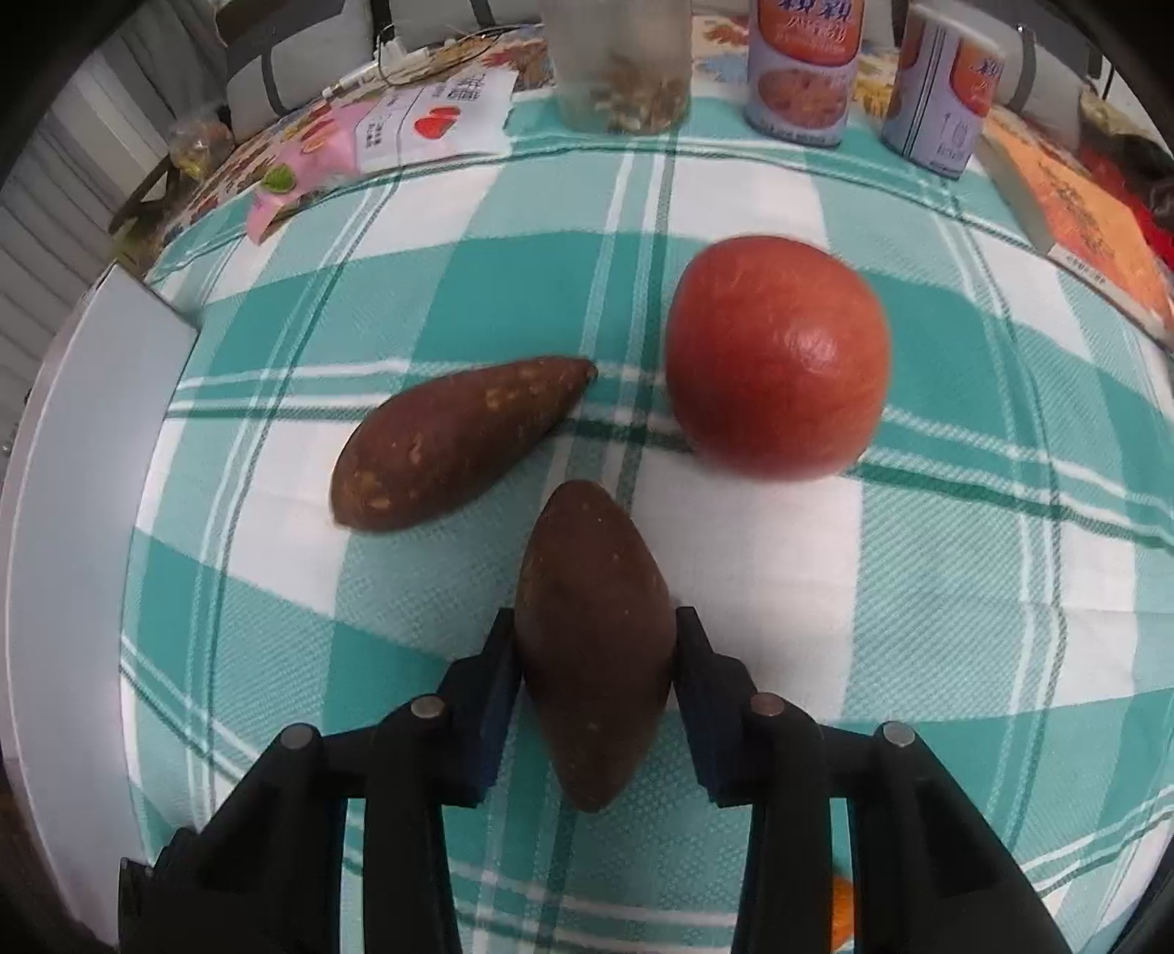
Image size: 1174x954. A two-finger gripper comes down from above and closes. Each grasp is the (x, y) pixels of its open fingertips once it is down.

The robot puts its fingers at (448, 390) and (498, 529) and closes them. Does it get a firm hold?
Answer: Yes

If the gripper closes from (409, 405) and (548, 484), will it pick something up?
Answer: Yes

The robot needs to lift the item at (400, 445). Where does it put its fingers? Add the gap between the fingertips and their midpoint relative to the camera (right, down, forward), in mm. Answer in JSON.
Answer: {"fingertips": [[491, 352], [555, 524]], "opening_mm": 68, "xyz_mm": [-23, -24, 140]}

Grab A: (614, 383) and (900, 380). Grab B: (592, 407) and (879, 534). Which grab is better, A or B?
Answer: A

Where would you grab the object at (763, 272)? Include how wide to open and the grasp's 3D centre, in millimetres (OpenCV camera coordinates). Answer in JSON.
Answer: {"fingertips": [[632, 327], [905, 443]], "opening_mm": 81, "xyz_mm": [46, -33, 107]}

